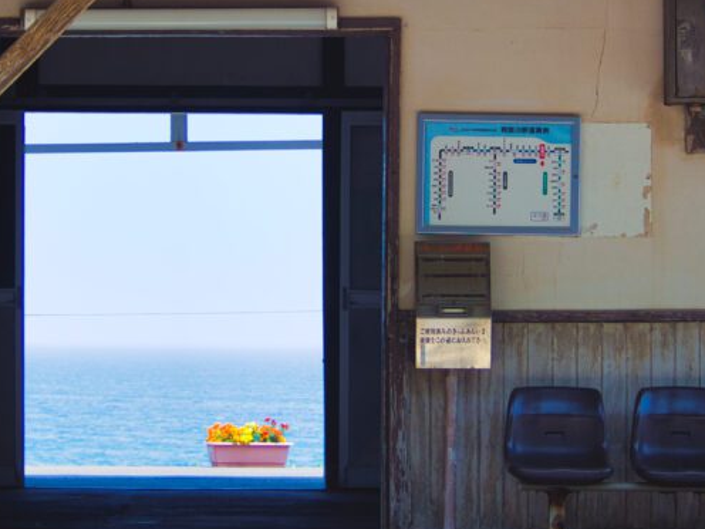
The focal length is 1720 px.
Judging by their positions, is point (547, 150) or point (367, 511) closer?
point (547, 150)

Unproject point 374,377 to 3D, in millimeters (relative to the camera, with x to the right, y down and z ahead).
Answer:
(138, 704, 10840)

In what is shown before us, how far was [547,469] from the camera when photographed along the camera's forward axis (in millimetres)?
7782

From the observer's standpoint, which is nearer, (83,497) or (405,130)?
(405,130)

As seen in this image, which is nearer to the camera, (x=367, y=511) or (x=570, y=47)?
(x=570, y=47)

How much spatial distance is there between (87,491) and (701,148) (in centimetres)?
441

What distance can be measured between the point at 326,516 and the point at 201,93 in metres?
2.89

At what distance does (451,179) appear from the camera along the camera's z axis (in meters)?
8.13

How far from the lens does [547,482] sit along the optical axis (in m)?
7.73

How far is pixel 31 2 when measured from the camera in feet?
26.5

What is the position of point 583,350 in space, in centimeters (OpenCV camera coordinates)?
(110, 41, 827)

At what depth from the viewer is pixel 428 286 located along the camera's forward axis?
7988mm

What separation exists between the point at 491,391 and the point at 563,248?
30.2 inches

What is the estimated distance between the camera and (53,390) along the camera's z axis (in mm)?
20674

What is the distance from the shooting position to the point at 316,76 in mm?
10976

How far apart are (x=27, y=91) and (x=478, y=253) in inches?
154

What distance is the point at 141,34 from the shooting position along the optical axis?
26.5ft

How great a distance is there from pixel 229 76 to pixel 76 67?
97cm

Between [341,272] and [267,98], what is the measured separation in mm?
1192

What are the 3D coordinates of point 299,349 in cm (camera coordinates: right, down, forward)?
(-85, 135, 2783)

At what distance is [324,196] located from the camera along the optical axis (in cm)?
1088
